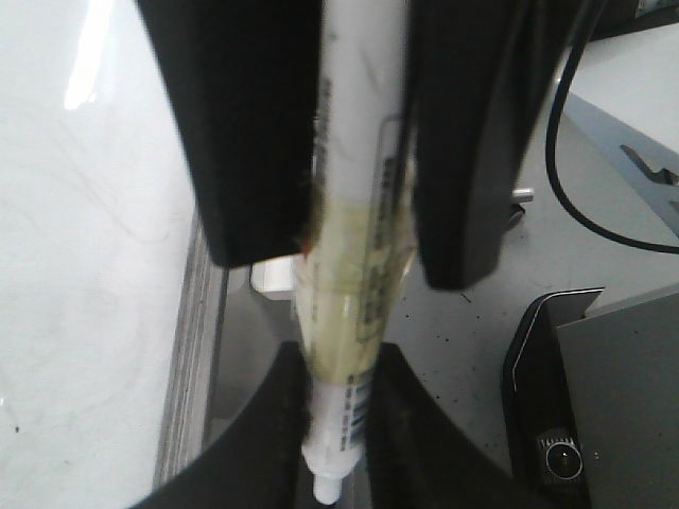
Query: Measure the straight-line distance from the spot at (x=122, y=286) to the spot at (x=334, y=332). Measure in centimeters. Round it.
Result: 15
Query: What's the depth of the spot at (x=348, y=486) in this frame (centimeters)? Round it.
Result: 16
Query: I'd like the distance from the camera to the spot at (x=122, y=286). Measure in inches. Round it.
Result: 8
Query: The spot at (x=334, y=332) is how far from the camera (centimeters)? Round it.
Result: 9
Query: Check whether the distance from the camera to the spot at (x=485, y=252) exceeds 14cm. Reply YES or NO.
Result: NO.
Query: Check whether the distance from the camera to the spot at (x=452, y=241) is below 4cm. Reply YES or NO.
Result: NO.
